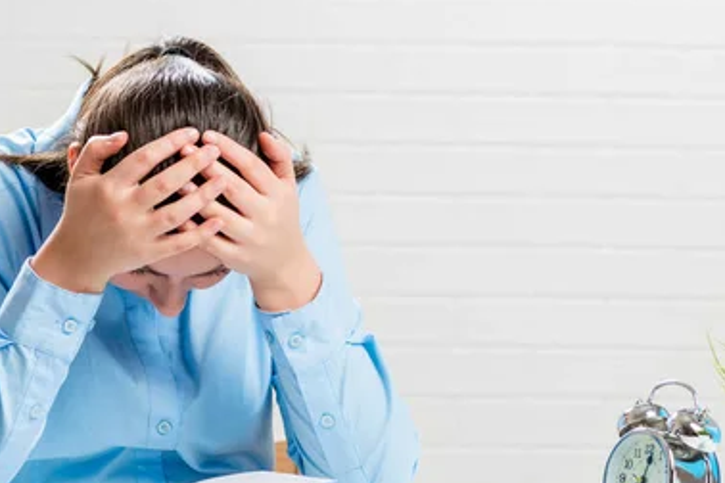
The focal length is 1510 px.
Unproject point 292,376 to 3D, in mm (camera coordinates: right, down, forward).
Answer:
(-79, 154, 1723)

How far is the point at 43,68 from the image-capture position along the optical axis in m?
3.28

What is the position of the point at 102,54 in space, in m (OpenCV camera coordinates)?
(-0.56, -0.40, 3.26)

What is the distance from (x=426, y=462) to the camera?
3314 millimetres

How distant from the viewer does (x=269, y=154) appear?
1630 mm

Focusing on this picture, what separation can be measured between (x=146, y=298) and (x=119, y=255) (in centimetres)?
20

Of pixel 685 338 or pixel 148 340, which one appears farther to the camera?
pixel 685 338

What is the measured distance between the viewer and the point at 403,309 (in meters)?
3.29

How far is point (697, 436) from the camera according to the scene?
58.4 inches

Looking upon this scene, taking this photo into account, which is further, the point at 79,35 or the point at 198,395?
the point at 79,35

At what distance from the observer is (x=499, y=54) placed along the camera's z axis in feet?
10.7

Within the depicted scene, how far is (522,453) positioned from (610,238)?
508 millimetres

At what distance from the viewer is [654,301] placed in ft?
10.8

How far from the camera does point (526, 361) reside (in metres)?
3.29

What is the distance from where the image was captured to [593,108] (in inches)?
129

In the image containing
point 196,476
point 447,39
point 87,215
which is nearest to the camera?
point 87,215

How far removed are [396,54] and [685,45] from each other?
0.63 meters

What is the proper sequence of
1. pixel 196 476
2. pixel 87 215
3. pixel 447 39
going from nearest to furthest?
pixel 87 215 < pixel 196 476 < pixel 447 39

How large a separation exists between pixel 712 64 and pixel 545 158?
16.4 inches

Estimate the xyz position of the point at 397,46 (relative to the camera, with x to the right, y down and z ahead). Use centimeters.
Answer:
(8, -42, 327)

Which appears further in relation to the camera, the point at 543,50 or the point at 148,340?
the point at 543,50

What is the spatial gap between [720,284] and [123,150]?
200 cm

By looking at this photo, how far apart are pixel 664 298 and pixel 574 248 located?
8.9 inches
